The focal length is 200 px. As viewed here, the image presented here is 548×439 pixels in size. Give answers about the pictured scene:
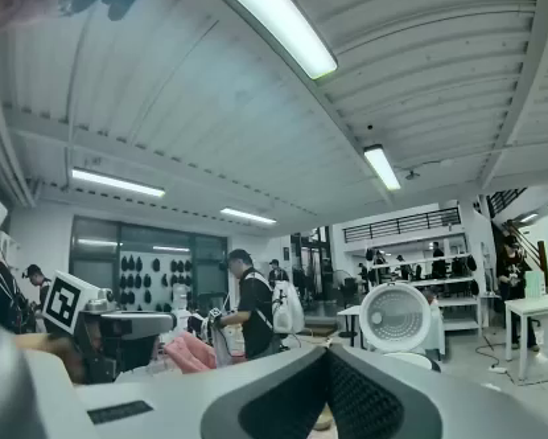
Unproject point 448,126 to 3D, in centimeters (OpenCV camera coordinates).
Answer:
(193.8, -121.2, 171.3)

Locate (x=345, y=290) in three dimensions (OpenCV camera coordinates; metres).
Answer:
(1.516, 1.545, 3.980)

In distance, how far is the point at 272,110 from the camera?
1940mm

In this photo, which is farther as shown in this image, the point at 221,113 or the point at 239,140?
the point at 239,140

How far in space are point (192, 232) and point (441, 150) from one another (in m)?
5.300

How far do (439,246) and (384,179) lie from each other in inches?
80.08

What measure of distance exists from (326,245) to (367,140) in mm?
2718

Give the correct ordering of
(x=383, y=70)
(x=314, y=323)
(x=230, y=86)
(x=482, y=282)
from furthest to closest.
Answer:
(x=314, y=323) → (x=482, y=282) → (x=230, y=86) → (x=383, y=70)

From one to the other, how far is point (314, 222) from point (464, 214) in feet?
10.810

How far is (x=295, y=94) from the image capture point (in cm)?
173.5

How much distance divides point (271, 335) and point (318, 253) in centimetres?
312.4

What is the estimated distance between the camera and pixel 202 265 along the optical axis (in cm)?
486.7

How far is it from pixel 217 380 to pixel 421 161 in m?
3.232

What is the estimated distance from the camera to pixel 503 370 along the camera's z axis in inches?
30.94

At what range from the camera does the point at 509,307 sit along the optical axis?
102.8cm

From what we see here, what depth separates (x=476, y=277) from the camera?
2.037m

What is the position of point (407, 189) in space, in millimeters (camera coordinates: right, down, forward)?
(2555, -671, 3357)

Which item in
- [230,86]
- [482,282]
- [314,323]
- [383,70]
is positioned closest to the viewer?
[383,70]

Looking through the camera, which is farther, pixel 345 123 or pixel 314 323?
pixel 314 323

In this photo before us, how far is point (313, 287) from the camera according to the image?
4.300 m

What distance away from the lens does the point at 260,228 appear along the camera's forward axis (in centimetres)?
534.7

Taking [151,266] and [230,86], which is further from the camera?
[151,266]

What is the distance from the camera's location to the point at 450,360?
4.747 ft
